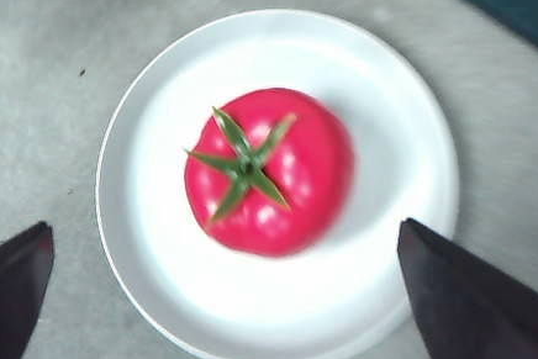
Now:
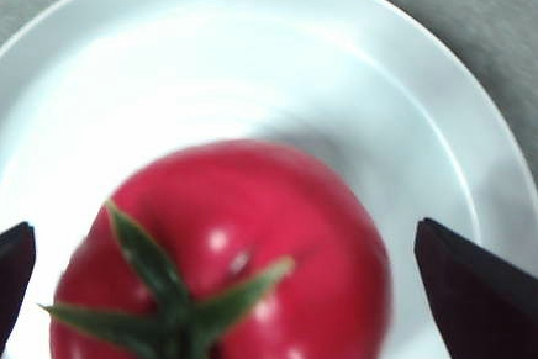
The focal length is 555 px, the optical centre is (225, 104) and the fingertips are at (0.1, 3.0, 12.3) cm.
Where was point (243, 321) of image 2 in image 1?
[274, 152]
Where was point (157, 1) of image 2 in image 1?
[228, 38]
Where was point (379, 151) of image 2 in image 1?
[359, 108]
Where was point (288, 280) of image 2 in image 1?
[293, 127]
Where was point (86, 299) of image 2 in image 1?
[207, 154]
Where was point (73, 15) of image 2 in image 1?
[183, 49]
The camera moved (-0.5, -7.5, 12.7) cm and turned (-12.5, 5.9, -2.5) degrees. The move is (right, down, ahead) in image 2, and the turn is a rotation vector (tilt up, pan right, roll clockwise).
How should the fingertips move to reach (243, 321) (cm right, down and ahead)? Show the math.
Match in image 1: (274, 152)
Lens distortion: small
With the camera's turn undone = (274, 152) rotated by (12.5, -5.9, 2.5) degrees = (217, 31)
Disparity in y = 31 - 321 = -290 px
Pixels from centre = 31 - 104 = -73 px
Depth = (focal length × move down - pixels from centre × move ahead) / disparity = (555 × (-7.5) - (-73) × 12.7) / (-290) = (-4162.5 - (-927.1)) / (-290) = -3235.4 / (-290) = 11.2 cm
Right of the camera = (x - centre x) × depth / focal length = (243 - 225) × 11.2 / 555 = 0.4 cm
Down from the camera = (y - centre y) × depth / focal length = (321 - 104) × 11.2 / 555 = 4.4 cm
From the fingertips = (right, down, depth) - fingertips = (0.4, 4.4, 11.2) - (0.1, 3.0, 12.3) = (0.3, 1.4, -1.1) cm
Between the fingers? yes
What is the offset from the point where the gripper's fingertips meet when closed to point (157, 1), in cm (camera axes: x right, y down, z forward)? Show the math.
Match in image 1: (228, 38)
Lens distortion: small
With the camera's turn undone = (228, 38) rotated by (12.5, -5.9, 2.5) degrees = (175, -92)
Disparity in y = -92 - 1 = -93 px
Pixels from centre = -92 - 104 = -196 px
Depth = (focal length × move down - pixels from centre × move ahead) / disparity = (555 × (-7.5) - (-196) × 12.7) / (-93) = (-4162.5 - (-2489.2)) / (-93) = -1673.3 / (-93) = 18.0 cm
Right of the camera = (x - centre x) × depth / focal length = (157 - 225) × 18.0 / 555 = -2.2 cm
Down from the camera = (y - centre y) × depth / focal length = (1 - 104) × 18.0 / 555 = -3.3 cm
From the fingertips = (right, down, depth) - fingertips = (-2.2, -3.3, 18.0) - (0.1, 3.0, 12.3) = (-2.3, -6.3, 5.7) cm
Between the fingers? no
